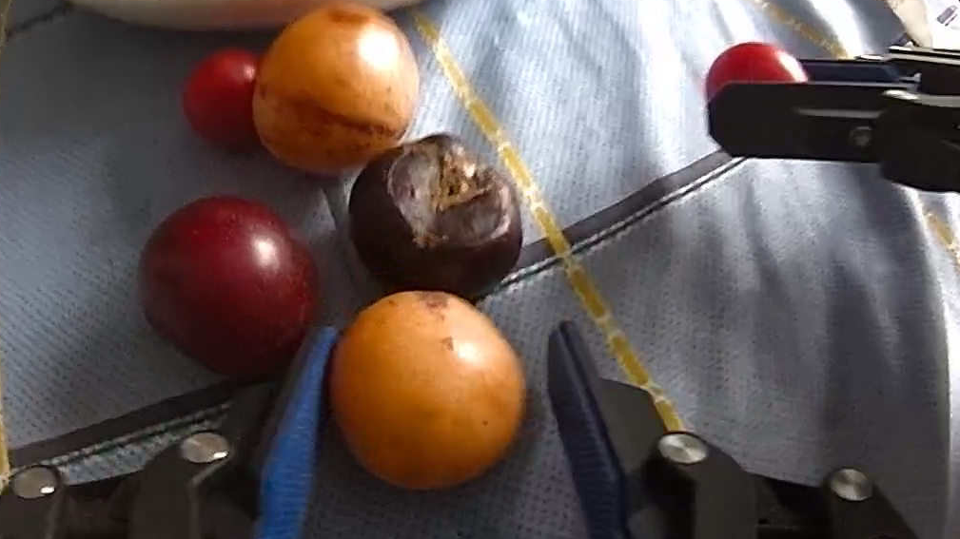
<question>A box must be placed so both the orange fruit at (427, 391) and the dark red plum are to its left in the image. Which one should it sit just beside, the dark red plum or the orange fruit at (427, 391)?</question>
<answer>the orange fruit</answer>
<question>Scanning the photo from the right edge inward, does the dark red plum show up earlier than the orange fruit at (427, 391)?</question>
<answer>no</answer>
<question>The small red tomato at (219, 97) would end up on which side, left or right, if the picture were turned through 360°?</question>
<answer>left</answer>
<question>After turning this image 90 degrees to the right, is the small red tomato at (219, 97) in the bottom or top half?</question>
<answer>top</answer>
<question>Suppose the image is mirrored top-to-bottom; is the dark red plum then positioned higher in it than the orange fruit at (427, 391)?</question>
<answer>no</answer>
